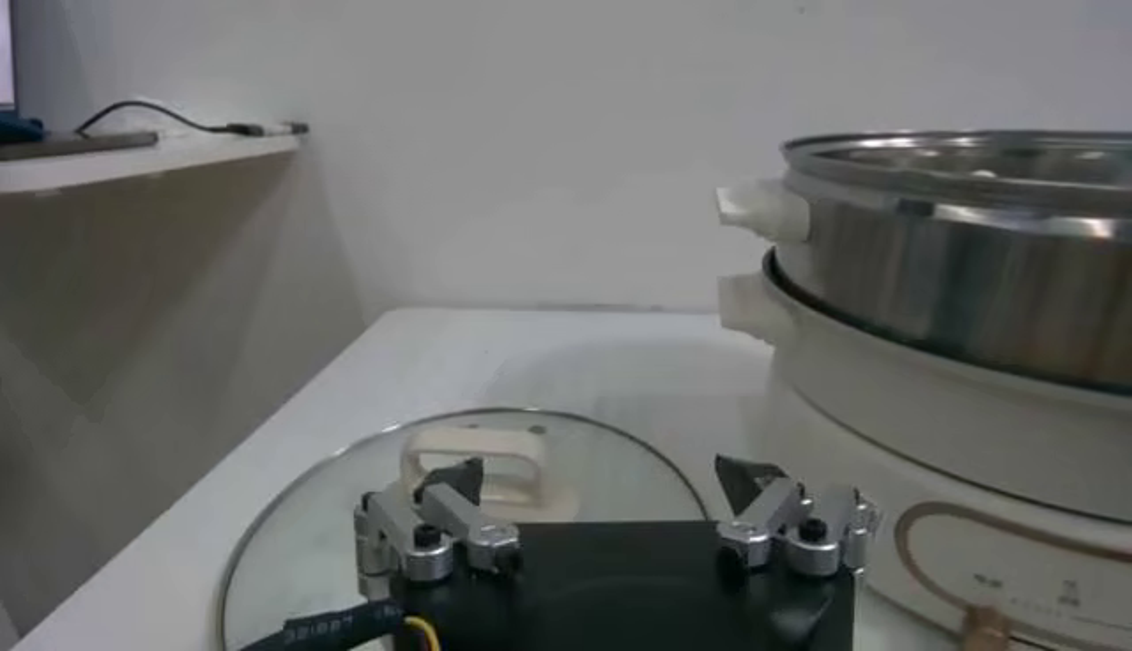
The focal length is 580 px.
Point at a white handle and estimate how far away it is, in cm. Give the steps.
Pixel: (761, 206)
Opposite edges: (718, 211), (809, 211)
Size in pixels = 809 - 718 = 91 px
Actual size ≈ 4.5 cm
Depth = focal length * actual size / size in pixels = 580 * 4.5 / 91 = 28.7 cm
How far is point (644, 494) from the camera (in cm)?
38.3
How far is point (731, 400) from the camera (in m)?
0.50
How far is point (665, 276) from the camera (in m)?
0.69
